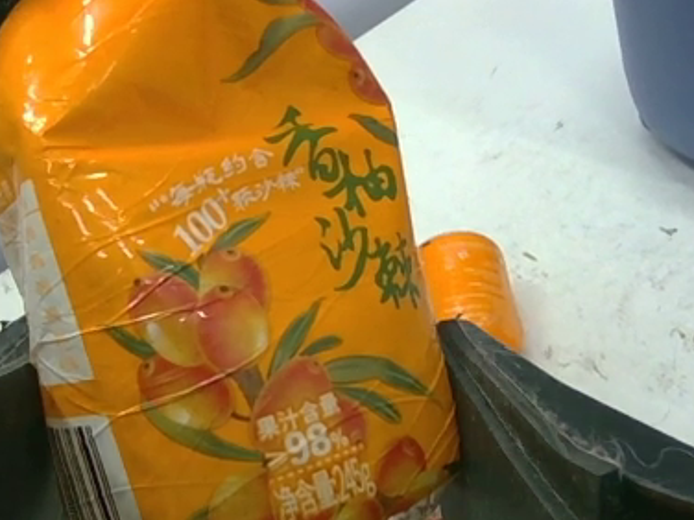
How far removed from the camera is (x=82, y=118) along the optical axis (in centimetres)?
9.6

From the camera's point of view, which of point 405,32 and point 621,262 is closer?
point 621,262

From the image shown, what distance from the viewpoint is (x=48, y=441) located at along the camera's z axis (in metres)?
0.11

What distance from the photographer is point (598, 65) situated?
2.384ft

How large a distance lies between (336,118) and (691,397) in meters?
0.42

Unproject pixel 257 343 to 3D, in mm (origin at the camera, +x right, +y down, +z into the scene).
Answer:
(-11, 10, 98)

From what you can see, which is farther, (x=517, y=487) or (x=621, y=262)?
(x=621, y=262)

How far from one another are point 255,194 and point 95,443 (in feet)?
0.12

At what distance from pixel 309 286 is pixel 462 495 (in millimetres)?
44

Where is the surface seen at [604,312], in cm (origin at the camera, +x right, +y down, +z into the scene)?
(16.2, 3.3, 52.9)

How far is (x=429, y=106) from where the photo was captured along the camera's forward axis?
75.9 cm

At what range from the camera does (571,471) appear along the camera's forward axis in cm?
8.1

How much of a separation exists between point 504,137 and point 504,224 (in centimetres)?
11.1

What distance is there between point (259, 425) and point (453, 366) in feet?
0.13

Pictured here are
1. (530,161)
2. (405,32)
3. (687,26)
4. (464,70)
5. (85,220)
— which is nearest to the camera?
(85,220)

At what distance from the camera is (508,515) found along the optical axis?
0.10m

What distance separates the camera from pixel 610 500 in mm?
74

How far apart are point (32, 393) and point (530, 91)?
0.68 m

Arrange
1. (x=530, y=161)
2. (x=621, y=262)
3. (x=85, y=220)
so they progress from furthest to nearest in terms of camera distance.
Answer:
(x=530, y=161) → (x=621, y=262) → (x=85, y=220)

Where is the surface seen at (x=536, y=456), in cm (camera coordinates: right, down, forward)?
(2.1, 2.2, 9.2)

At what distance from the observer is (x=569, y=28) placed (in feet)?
2.58

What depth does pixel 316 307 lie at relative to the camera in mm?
102

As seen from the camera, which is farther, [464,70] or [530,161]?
[464,70]
